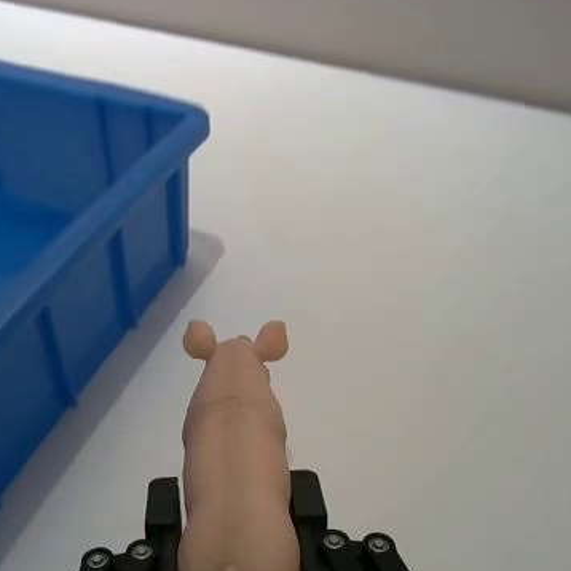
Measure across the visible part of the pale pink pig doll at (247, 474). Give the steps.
True size ≈ 2.7 cm
Endpoints: (182, 474), (289, 474)
Size in pixels = 289 - 182 = 107 px
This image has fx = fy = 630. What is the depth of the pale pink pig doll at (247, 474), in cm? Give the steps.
Distance from the camera = focal length × true size / size in pixels = 630 × 2.7 / 107 = 15.9 cm
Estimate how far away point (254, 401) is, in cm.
17.1
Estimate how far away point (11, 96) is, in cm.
29.8
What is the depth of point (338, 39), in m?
0.473
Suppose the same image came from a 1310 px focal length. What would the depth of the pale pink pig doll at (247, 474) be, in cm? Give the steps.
Distance from the camera = focal length × true size / size in pixels = 1310 × 2.7 / 107 = 33.1 cm
